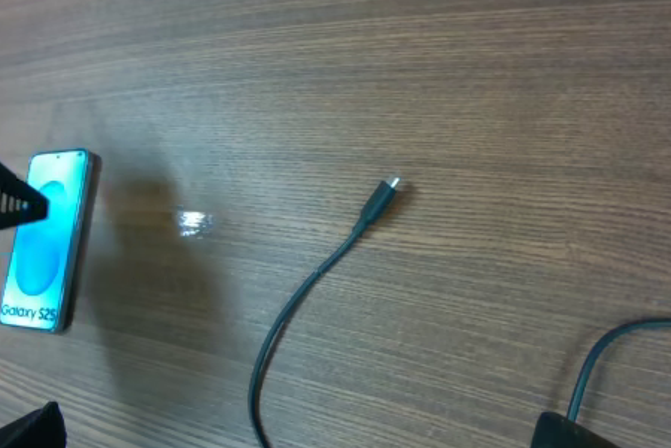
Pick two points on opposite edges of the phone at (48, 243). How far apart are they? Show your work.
Real size ≈ 14.2 cm
Opposite edges: (31, 328), (68, 151)
Size in pixels = √((68 − 31)² + (328 − 151)²) = 181 px
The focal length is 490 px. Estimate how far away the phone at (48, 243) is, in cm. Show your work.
Distance from the camera = focal length × real size / size in pixels = 490 × 14.2 / 181 = 38.4 cm
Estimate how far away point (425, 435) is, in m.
0.251
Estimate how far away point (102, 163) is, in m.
0.384
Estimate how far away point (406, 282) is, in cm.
27.2
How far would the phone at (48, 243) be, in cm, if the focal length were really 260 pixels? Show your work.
Distance from the camera = focal length × real size / size in pixels = 260 × 14.2 / 181 = 20.4 cm
